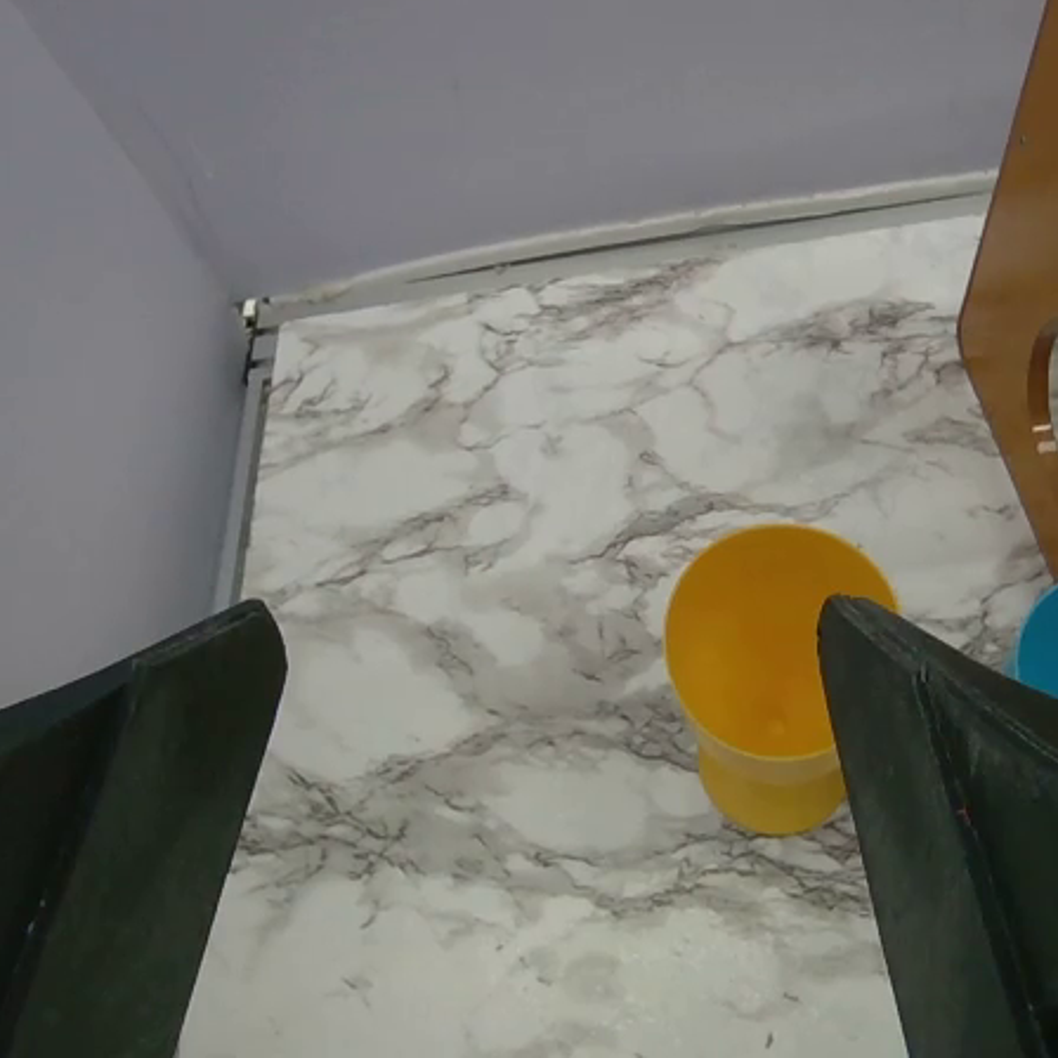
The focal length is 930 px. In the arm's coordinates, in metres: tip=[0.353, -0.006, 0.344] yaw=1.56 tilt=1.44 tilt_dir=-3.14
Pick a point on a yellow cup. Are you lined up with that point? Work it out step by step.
Yellow cup: at (745, 608)
Spot straight below the gripper: (682, 921)
Error right in the picture ~ 0.038 m
Error up in the picture ~ 0.090 m
Picture right, in the arm's axes = (cos(yaw), sin(yaw)) = (cos(1.56), sin(1.56)) = (0.011, 1.000)
Picture up, in the arm's axes = (-sin(yaw), cos(yaw)) = (-1.000, 0.011)
Move = error right * picture right + error up * picture up = 0.038 * (0.011, 1.000) + 0.090 * (-1.000, 0.011) = (-0.090, 0.039) m
Target = tip + move = (0.353, -0.006) + (-0.090, 0.039) = (0.263, 0.033) m
Length of the move = sqrt((-0.090)**2 + 0.039**2) = 0.098 m
Lined up (within 0.02 m)? 0.098 >= 0.02, so no
